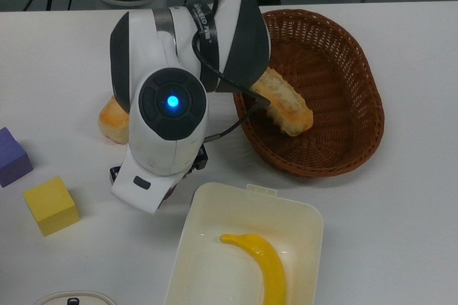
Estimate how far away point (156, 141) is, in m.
0.559
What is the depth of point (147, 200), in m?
0.681
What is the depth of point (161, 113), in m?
0.545
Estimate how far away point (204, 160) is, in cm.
79.7
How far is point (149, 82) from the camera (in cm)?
54.6
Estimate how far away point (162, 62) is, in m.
0.557
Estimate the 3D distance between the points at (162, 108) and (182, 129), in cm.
2.8
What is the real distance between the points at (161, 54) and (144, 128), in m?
0.082
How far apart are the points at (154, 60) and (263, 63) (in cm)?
13.4
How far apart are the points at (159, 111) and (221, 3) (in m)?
0.162
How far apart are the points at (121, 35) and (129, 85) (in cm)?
5.7
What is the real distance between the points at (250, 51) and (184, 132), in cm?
12.7
